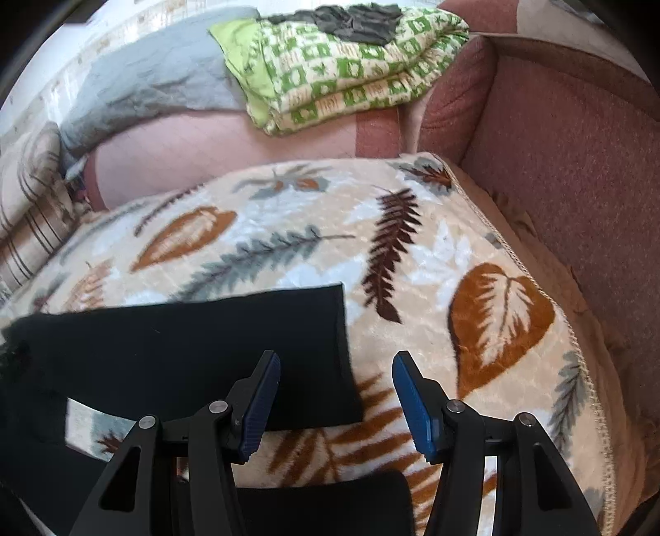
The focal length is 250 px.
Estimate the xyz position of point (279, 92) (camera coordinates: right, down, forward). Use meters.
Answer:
(-0.082, -0.314, 0.302)

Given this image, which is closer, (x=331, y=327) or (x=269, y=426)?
(x=269, y=426)

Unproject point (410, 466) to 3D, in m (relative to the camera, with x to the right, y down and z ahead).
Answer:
(0.050, 0.112, 0.130)

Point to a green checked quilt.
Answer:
(351, 66)

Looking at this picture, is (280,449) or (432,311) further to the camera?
(432,311)

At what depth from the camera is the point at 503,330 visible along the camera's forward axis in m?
0.19

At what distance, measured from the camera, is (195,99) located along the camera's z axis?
1.079 ft

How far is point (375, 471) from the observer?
0.426ft

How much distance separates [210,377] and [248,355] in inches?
1.37

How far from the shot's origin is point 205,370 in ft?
0.56

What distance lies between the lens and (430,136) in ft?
1.42

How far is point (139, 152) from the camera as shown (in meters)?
0.37

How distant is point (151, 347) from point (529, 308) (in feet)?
1.16

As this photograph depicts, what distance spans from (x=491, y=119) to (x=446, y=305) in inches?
17.88

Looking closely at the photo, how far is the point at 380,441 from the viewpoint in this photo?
0.14 meters

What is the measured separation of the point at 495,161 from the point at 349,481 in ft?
1.78

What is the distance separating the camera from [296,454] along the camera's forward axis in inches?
5.35

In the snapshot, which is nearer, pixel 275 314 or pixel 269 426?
pixel 269 426
